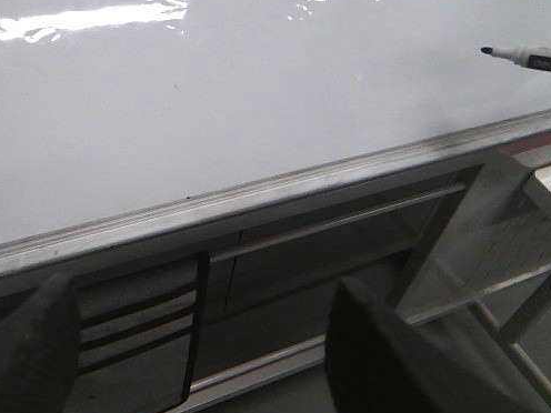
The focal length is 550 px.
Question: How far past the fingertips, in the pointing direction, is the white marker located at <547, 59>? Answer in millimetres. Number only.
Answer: 241

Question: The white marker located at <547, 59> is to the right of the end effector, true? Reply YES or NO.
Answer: YES

